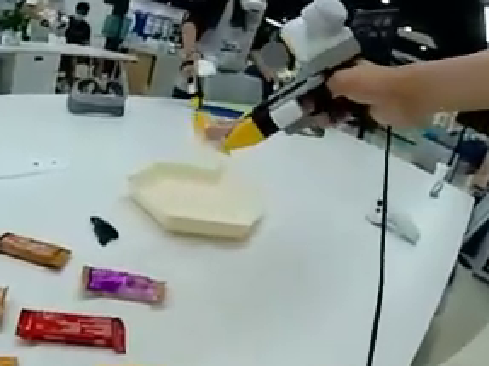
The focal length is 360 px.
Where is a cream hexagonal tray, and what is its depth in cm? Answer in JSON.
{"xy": [193, 200], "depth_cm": 57.7}
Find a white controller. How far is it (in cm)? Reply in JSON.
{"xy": [401, 222], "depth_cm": 71.0}
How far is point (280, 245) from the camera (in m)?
0.529
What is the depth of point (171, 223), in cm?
46.3
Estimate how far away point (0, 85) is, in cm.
236.2
